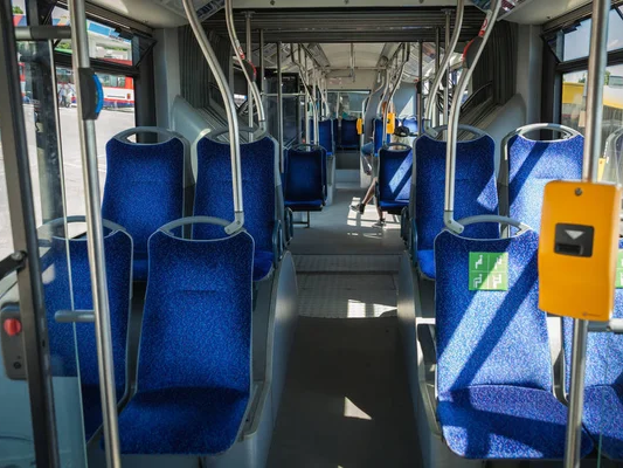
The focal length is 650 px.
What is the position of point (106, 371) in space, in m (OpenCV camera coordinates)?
(-0.44, 0.29, 1.38)

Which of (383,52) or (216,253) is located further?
(383,52)

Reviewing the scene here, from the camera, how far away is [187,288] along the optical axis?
2489mm

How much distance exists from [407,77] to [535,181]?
1021 cm

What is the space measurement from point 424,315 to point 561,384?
93cm

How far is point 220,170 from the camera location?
367 cm

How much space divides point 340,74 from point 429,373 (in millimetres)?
12656

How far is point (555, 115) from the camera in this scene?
475 centimetres

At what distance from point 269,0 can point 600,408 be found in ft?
12.1

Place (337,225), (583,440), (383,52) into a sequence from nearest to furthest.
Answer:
1. (583,440)
2. (337,225)
3. (383,52)

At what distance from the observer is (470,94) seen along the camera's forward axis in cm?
627

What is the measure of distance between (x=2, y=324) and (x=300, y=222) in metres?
6.74

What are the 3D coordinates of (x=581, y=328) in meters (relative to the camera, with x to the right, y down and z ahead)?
(0.56, 0.20, 1.34)

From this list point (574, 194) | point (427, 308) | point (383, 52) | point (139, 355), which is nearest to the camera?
point (574, 194)

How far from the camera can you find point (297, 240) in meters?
7.09

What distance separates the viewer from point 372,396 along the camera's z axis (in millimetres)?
3251

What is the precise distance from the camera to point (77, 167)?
168 centimetres

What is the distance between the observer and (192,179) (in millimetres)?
4559

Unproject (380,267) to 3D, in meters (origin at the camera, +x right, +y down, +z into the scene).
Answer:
(0.63, 0.30, 5.88)

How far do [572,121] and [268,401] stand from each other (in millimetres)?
3080

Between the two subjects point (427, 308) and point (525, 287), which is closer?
point (525, 287)

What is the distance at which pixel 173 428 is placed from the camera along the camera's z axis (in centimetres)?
213

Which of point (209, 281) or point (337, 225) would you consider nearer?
point (209, 281)
